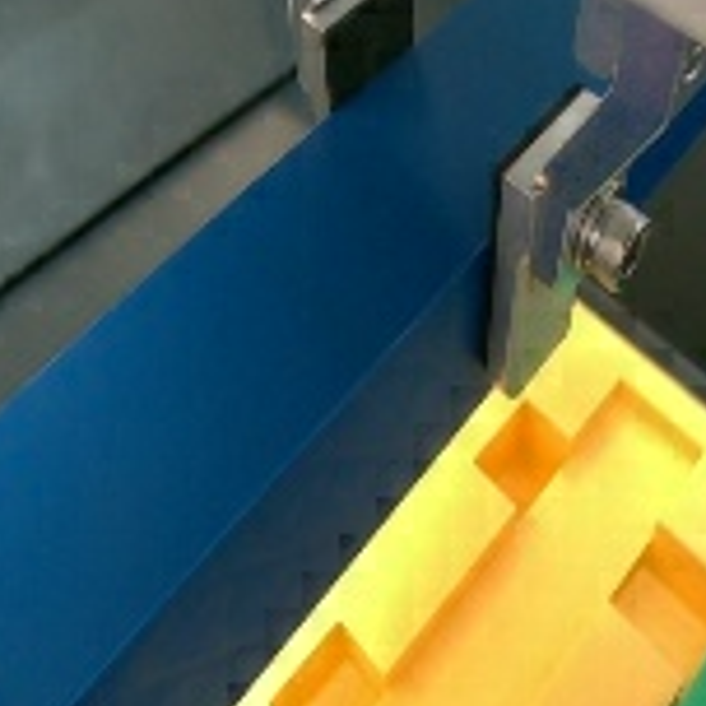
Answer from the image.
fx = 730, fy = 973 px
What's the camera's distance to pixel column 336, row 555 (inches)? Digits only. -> 5.1
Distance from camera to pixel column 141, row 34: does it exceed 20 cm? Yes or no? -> Yes
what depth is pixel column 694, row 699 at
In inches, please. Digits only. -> 7.8
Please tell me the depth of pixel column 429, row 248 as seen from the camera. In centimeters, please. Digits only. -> 12.5
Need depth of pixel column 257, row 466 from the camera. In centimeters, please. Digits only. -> 10.6
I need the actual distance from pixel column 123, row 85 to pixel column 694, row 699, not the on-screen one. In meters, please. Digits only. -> 0.405
